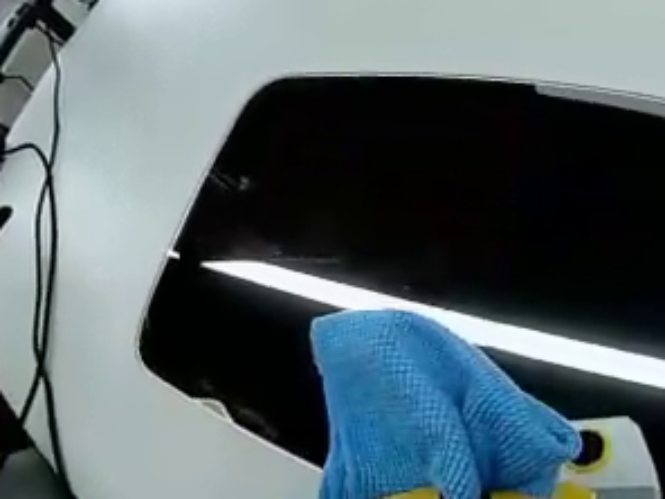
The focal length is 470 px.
further back: the spot at column 180, row 185 or the spot at column 257, row 261	the spot at column 180, row 185
further back: the spot at column 376, row 367 or the spot at column 425, row 10	the spot at column 425, row 10
further back: the spot at column 210, row 243 or the spot at column 88, row 342	the spot at column 88, row 342
the spot at column 97, row 412 observed depth	22.5 cm
point-to-point distance the spot at column 210, row 243–the spot at column 376, row 367	12.2 cm
the spot at column 97, row 412 to the spot at column 88, row 342 straight line	4.3 cm
